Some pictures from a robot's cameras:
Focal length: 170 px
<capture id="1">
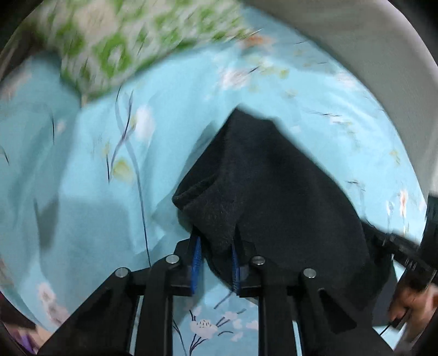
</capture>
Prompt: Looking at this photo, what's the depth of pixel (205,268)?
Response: 13.4 centimeters

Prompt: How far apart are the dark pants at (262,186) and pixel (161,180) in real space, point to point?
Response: 10.3 centimeters

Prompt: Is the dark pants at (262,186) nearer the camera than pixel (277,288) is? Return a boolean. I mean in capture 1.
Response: False

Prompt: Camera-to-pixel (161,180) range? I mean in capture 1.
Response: 16.6 centimeters

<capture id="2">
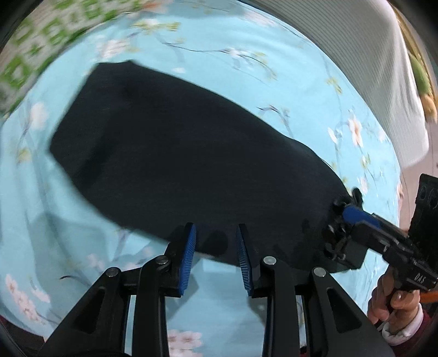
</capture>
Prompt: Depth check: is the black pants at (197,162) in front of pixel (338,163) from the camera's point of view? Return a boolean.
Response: True

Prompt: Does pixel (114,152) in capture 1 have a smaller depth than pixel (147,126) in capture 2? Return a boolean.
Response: False

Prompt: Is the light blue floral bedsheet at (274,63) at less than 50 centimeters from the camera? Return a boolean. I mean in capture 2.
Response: True

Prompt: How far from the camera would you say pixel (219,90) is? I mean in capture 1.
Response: 22.4 centimeters

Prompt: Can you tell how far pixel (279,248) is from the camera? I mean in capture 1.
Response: 14.6 centimeters

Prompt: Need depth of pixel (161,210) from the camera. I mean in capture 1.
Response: 15.7 centimeters

